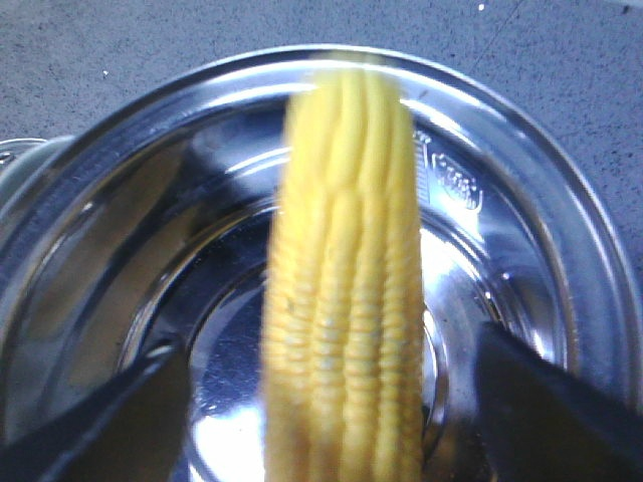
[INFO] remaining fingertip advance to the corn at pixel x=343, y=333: 1.0 cm
